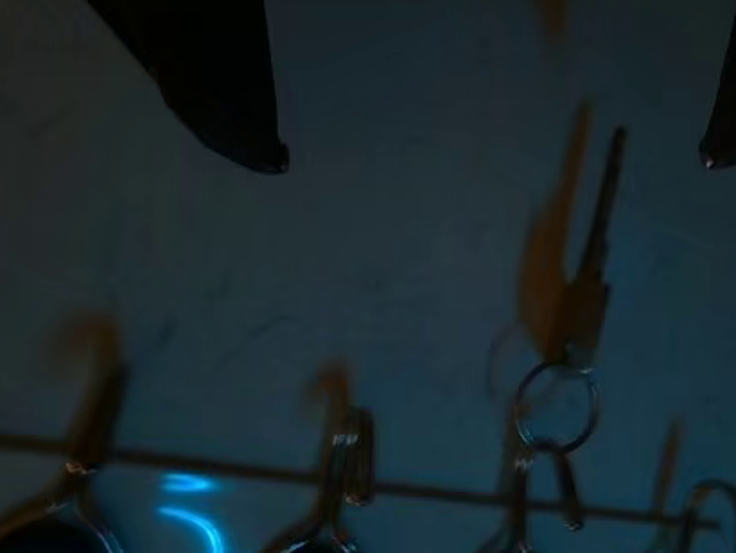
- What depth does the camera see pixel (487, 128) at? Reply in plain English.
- Its depth is about 14.6 cm.
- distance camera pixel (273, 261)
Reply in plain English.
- I'd say 13.8 cm.
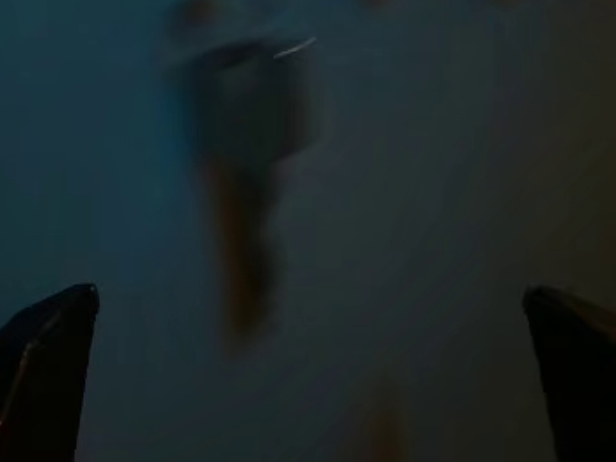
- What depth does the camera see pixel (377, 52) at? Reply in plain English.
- Its depth is about 15.5 cm.
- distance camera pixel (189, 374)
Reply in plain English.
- I'd say 13.7 cm.
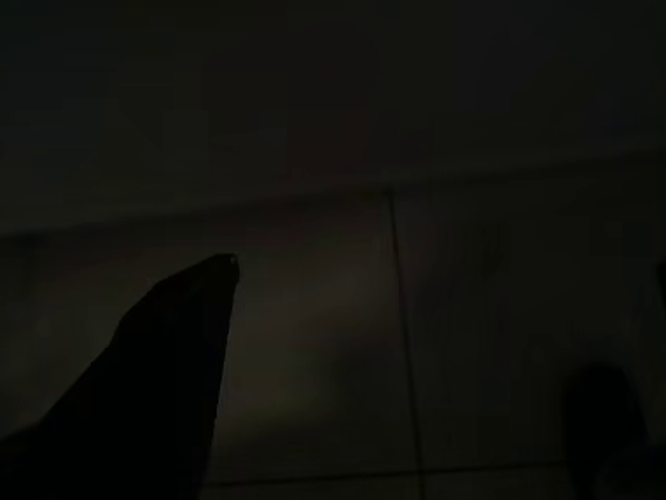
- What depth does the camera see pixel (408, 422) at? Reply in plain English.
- Its depth is about 64.8 cm.
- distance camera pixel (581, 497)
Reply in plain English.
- I'd say 61.4 cm.
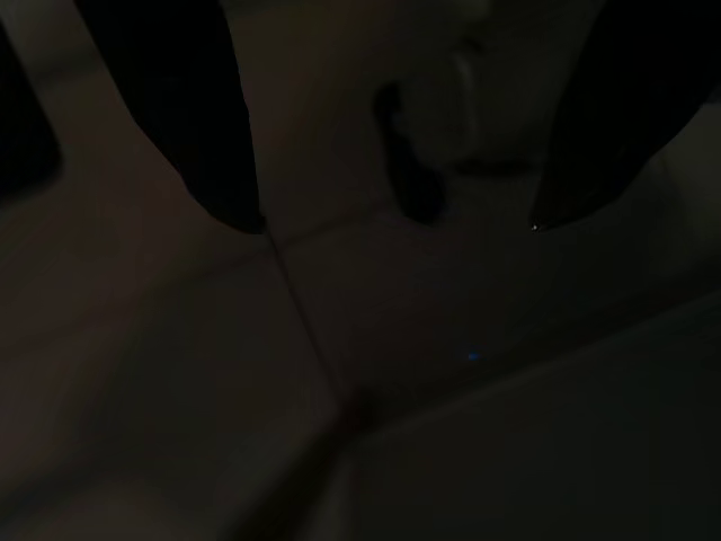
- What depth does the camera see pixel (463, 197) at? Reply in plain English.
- Its depth is about 61.1 cm.
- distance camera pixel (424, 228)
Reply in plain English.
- I'd say 63.0 cm.
